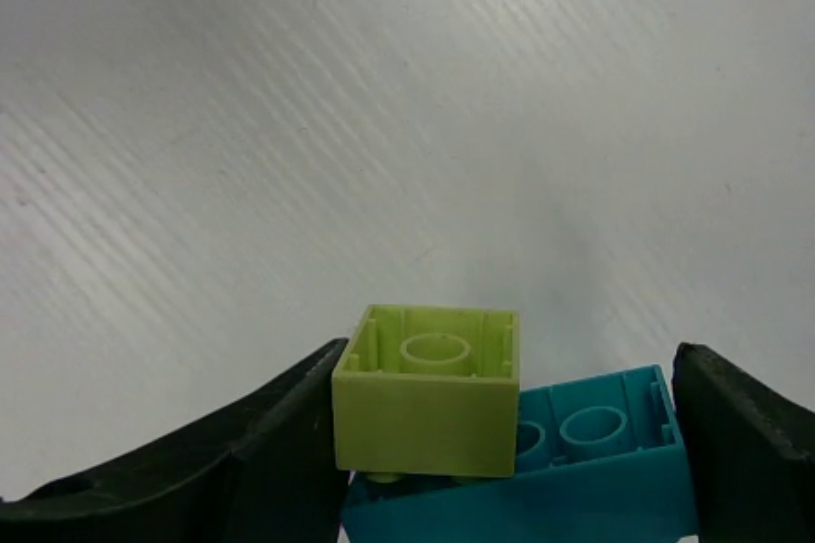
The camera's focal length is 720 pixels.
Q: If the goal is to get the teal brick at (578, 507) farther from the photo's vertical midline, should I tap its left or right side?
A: left
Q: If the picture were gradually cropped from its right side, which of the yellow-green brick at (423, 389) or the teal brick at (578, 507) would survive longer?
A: the yellow-green brick
